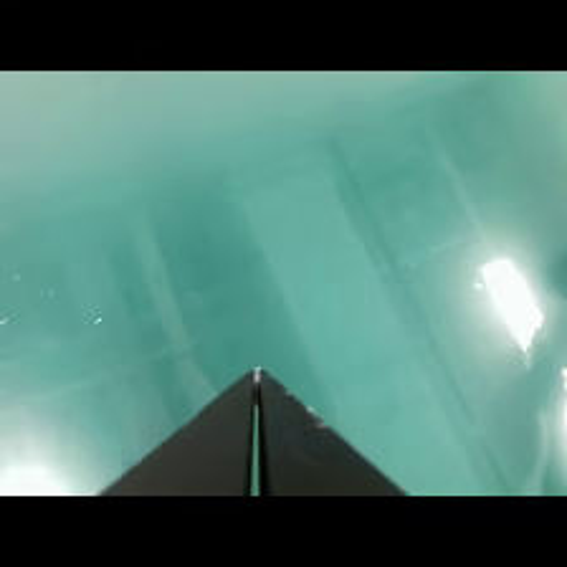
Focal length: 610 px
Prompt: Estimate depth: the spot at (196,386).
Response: About 19.4 in

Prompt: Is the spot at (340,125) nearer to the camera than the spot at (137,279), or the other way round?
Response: The spot at (137,279)

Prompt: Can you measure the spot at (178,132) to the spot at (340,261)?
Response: About 7.7 in

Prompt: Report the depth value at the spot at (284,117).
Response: About 23.4 in

